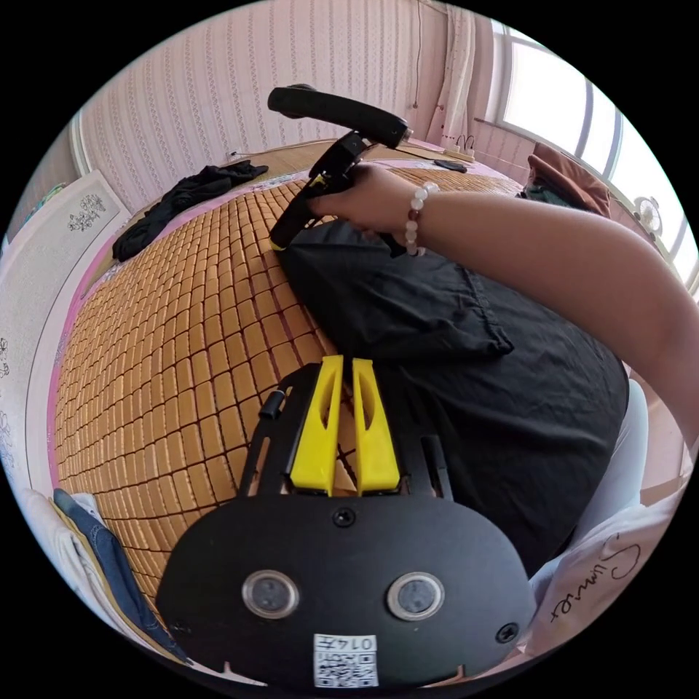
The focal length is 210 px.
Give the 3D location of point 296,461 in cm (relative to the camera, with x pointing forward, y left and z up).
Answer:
(6.6, 1.9, -3.7)

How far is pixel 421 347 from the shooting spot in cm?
21.4

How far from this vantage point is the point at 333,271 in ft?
0.91

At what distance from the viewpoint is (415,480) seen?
0.06 m

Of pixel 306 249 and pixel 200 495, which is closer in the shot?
pixel 200 495

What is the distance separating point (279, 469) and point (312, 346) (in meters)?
0.18

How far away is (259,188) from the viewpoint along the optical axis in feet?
1.70

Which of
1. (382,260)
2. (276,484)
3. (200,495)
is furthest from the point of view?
(382,260)

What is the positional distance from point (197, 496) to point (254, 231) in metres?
0.47

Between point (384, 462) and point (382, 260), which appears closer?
point (384, 462)

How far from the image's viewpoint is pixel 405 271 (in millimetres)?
276

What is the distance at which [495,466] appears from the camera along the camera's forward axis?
16.1cm

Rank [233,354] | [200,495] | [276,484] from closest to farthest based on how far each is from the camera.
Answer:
[276,484], [200,495], [233,354]

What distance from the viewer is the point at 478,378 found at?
0.659ft

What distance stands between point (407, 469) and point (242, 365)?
0.22 metres

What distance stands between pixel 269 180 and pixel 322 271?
67.5 centimetres

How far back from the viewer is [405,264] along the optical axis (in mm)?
284

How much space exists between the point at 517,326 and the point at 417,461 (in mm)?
285

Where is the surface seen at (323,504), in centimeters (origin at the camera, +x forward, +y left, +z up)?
(4.9, 0.8, -4.1)

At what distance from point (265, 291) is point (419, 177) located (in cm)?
72.6

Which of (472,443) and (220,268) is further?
(220,268)

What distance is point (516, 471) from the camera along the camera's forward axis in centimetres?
15.7

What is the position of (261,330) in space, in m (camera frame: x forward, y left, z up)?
(0.242, 0.113, 0.033)
